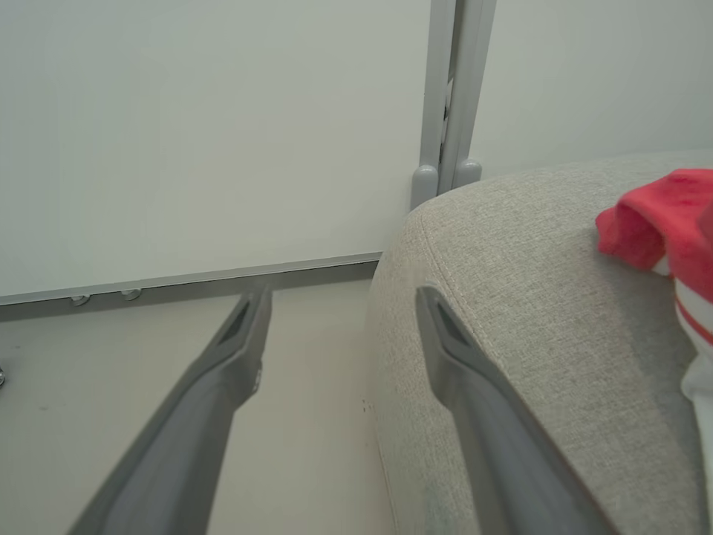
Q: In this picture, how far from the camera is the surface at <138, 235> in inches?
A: around 21.6in
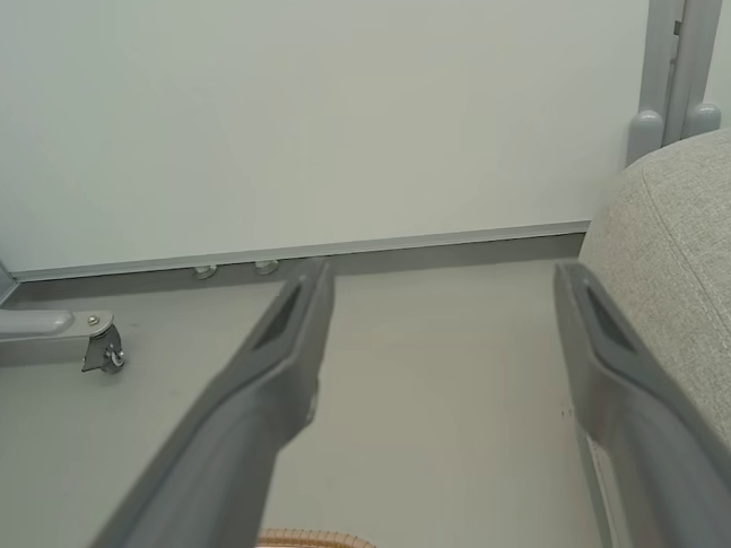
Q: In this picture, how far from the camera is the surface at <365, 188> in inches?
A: around 28.5in
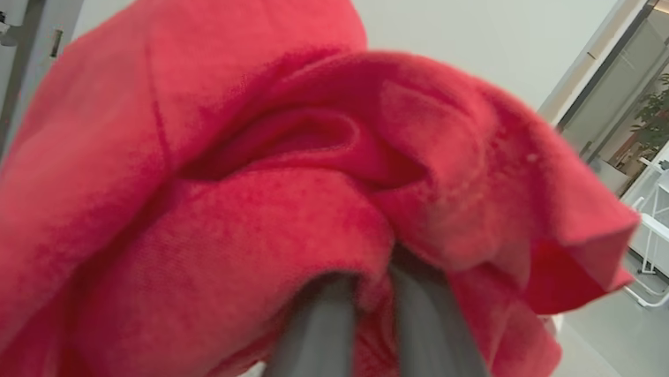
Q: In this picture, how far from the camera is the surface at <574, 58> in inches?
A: around 30.9in
